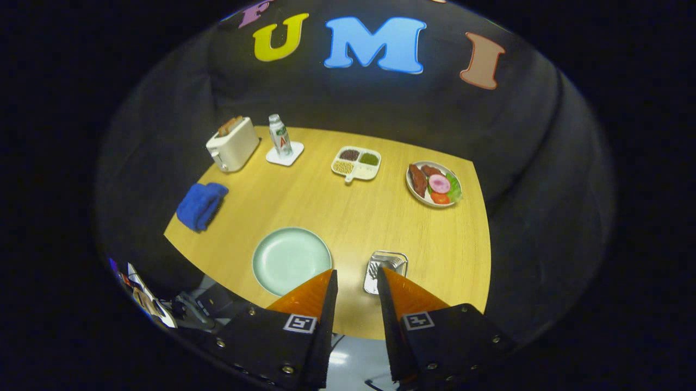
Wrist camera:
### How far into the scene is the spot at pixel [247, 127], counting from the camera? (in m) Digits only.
0.574

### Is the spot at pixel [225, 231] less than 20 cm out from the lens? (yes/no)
no

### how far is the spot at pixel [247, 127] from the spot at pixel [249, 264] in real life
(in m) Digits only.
0.590

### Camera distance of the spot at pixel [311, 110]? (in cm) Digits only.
67.1

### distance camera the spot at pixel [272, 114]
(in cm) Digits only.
73.8

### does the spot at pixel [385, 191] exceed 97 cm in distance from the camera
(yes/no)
no

